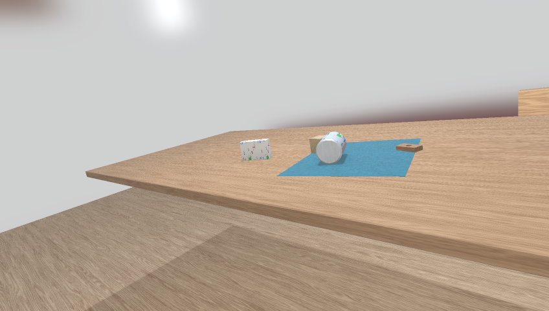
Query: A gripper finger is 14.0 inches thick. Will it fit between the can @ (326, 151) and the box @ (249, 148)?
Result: no
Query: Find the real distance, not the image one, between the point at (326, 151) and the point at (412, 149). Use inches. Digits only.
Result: 9.2
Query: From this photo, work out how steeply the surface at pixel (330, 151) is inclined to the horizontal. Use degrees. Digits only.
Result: 90
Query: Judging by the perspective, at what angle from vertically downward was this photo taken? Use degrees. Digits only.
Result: 78
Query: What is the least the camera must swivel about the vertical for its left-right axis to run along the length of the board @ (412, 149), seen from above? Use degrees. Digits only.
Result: 62
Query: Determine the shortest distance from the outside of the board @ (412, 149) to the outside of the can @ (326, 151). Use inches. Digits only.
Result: 5.5
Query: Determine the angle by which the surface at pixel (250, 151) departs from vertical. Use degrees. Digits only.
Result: 0
